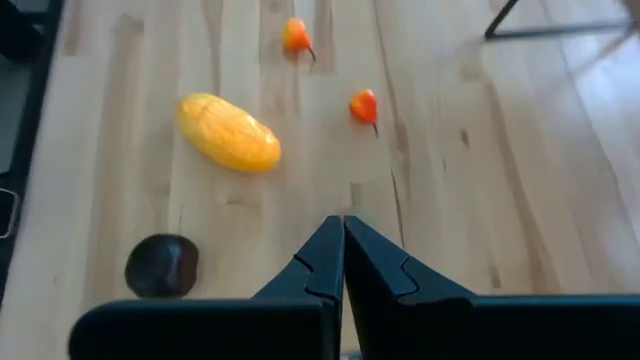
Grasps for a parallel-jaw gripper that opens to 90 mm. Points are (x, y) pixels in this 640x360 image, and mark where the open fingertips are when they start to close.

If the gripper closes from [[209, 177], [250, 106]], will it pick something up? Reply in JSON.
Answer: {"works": true}

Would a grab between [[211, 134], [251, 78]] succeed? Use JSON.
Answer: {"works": false, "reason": "finger_hits_object"}

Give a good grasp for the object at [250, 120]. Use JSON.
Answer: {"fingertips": [[208, 172], [250, 111]]}

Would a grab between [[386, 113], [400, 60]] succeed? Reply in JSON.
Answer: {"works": false, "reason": "misses"}

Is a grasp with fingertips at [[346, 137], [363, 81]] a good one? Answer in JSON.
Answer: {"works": true}

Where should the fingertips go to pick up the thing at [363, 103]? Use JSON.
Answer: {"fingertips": [[339, 115], [383, 114]]}

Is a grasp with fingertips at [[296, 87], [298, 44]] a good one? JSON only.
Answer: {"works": false, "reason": "finger_hits_object"}

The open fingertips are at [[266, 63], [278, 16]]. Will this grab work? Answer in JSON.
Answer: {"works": false, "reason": "misses"}

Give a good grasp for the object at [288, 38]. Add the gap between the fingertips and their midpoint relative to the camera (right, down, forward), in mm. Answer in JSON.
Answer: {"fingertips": [[273, 54], [318, 30]], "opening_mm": 61, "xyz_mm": [-24, -154, 369]}

